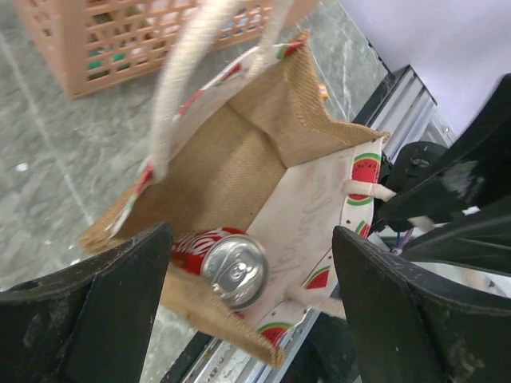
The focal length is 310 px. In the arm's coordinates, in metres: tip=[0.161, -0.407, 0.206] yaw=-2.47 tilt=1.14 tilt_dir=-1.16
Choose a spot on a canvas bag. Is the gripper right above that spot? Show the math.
Canvas bag: at (254, 159)
Going straight down, the gripper lands at: (197, 241)
Gap right in the picture ≈ 0.093 m
Gap up in the picture ≈ 0.102 m
Picture right, in the arm's axes = (cos(yaw), sin(yaw)) = (cos(-2.47), sin(-2.47)) = (-0.783, -0.622)
Picture up, in the arm's axes = (-sin(yaw), cos(yaw)) = (0.622, -0.783)
Move = gap right · picture right + gap up · picture up = 0.093 · (-0.783, -0.622) + 0.102 · (0.622, -0.783) = (-0.009, -0.138) m
New position = tip + move = (0.161, -0.407) + (-0.009, -0.138) = (0.152, -0.545) m
Length of the move = √((-0.009)² + (-0.138)²) = 0.138 m
Lined up (within 0.02 m)? 0.138 ≥ 0.02, so no
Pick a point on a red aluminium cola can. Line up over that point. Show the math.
Red aluminium cola can: at (224, 255)
Going straight down, the gripper lands at: (197, 241)
Gap right in the picture ≈ 0.015 m
Gap up in the picture ≈ -0.010 m
Picture right, in the arm's axes = (cos(yaw), sin(yaw)) = (cos(-2.47), sin(-2.47)) = (-0.783, -0.622)
Picture up, in the arm's axes = (-sin(yaw), cos(yaw)) = (0.622, -0.783)
Move = gap right · picture right + gap up · picture up = 0.015 · (-0.783, -0.622) + (-0.010) · (0.622, -0.783) = (-0.018, -0.001) m
New position = tip + move = (0.161, -0.407) + (-0.018, -0.001) = (0.143, -0.408) m
Length of the move = √((-0.018)² + (-0.001)²) = 0.018 m
Already lined up (within 0.02 m)? 0.018 < 0.02, so yes
